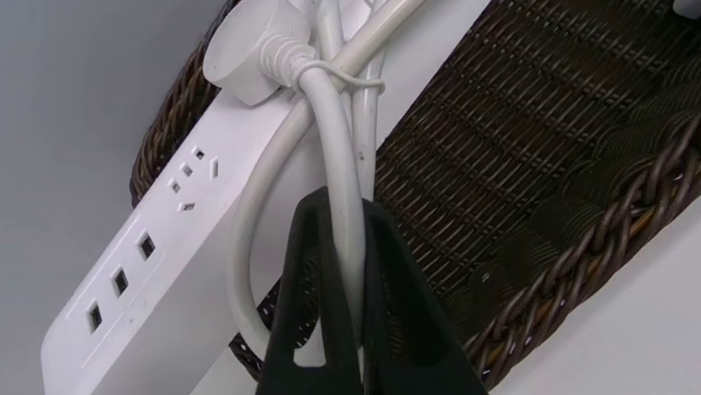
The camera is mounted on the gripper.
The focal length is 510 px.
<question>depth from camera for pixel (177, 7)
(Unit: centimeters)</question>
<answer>23.8 centimeters.</answer>
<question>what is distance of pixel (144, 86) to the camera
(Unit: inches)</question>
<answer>10.0 inches.</answer>
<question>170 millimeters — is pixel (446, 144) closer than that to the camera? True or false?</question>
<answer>False.</answer>
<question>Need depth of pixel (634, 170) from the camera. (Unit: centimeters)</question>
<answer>18.4 centimeters.</answer>
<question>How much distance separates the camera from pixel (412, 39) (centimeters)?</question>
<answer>16.5 centimeters.</answer>
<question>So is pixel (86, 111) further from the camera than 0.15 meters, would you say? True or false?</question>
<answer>True.</answer>
